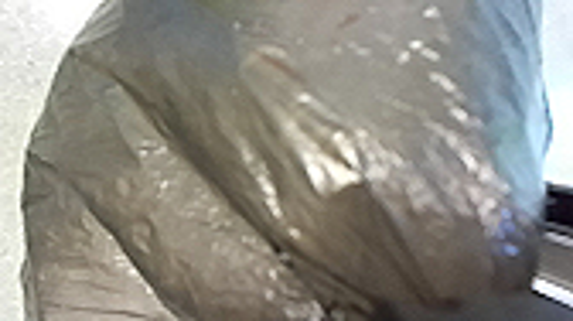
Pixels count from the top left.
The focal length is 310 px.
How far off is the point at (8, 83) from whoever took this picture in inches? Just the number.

23.7

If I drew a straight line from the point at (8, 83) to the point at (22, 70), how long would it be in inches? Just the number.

1.4

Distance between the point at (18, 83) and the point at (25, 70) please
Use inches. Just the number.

1.2

